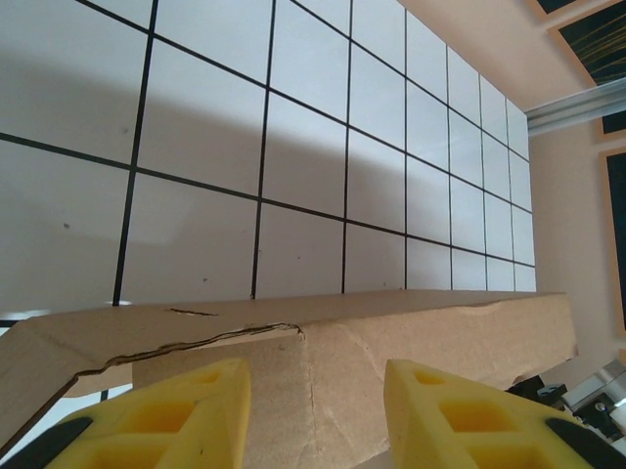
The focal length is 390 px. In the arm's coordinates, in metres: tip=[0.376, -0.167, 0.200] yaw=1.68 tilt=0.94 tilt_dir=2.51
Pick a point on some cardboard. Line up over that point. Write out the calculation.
Cardboard: at (318, 351)
Going straight down, the gripper lands at: (248, 364)
Gap right in the image ~ 0.025 m
Gap up in the image ~ 0.002 m
Image right, in the arm's axes = (cos(yaw), sin(yaw)) = (cos(1.68), sin(1.68)) = (-0.109, 0.994)
Image up, in the arm's axes = (-sin(yaw), cos(yaw)) = (-0.994, -0.109)
Move = gap right * image right + gap up * image up = 0.025 * (-0.109, 0.994) + 0.002 * (-0.994, -0.109) = (-0.005, 0.025) m
New position = tip + move = (0.376, -0.167) + (-0.005, 0.025) = (0.371, -0.142) m
Length of the move = sqrt((-0.005)**2 + 0.025**2) = 0.025 m
Lined up already (within 0.02 m)? 0.025 >= 0.02, so no
